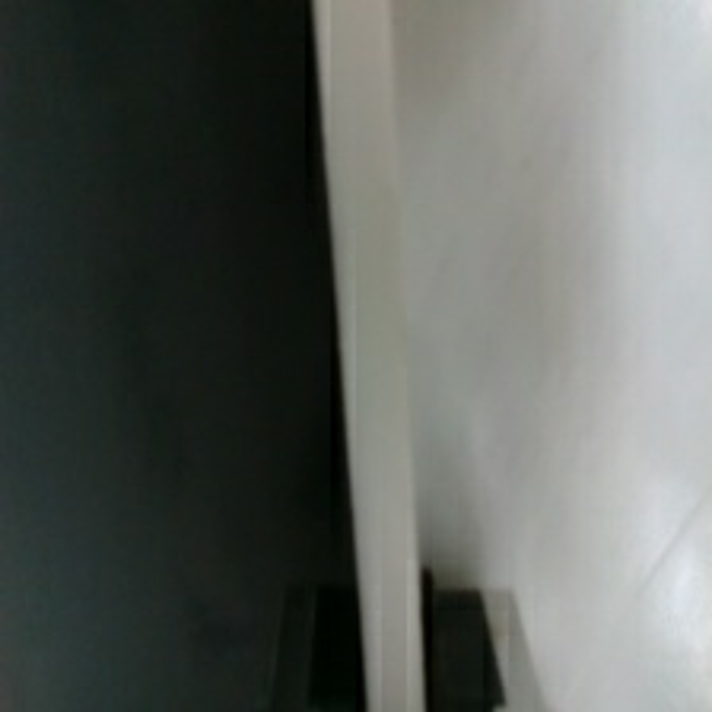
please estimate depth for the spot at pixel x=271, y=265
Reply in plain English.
The spot at pixel x=271, y=265 sits about 0.067 m away.

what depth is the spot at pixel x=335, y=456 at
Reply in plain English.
Its depth is about 0.072 m.

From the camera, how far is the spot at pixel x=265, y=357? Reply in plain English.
The camera is 0.069 m from the spot at pixel x=265, y=357.

